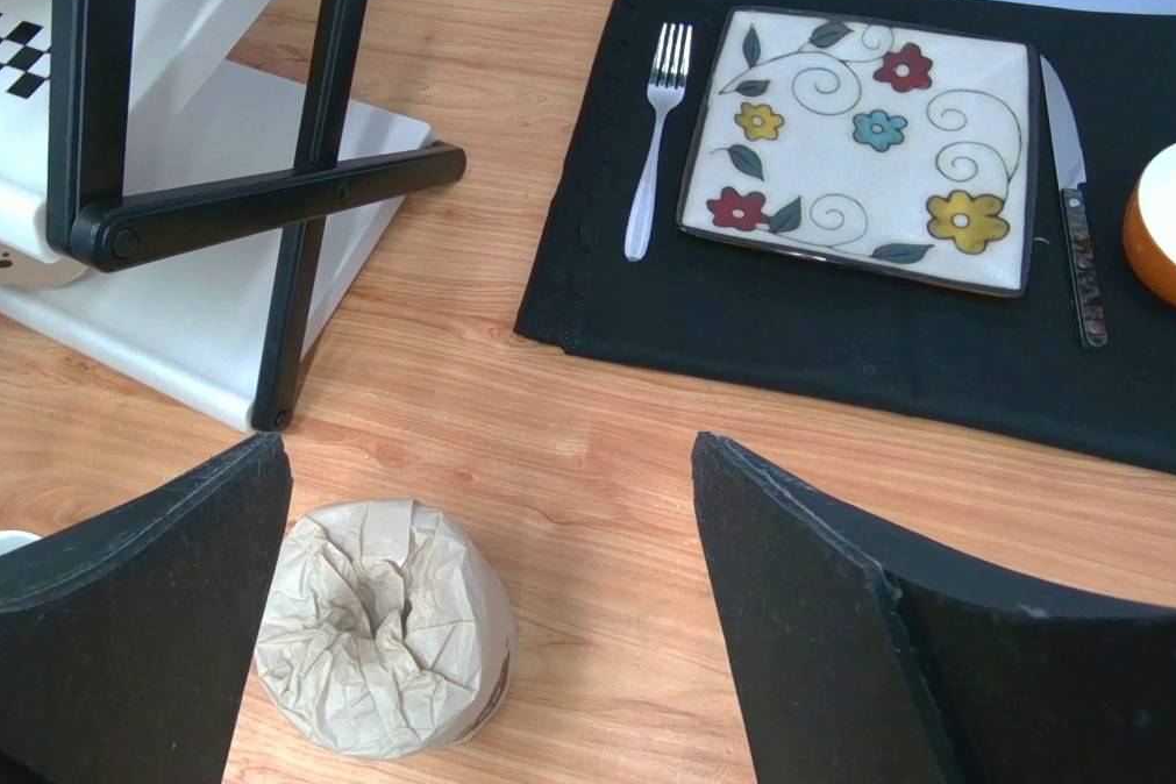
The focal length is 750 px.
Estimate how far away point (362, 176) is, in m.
0.417
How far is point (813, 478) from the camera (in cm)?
43.0
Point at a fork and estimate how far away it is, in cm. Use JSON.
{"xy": [672, 47], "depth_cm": 56.0}
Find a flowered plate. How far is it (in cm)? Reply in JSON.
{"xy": [864, 165], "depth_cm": 49.9}
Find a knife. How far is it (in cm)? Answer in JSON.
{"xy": [1061, 113], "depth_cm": 50.7}
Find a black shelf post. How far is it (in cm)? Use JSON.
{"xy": [114, 229], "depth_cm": 27.2}
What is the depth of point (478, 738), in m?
0.391
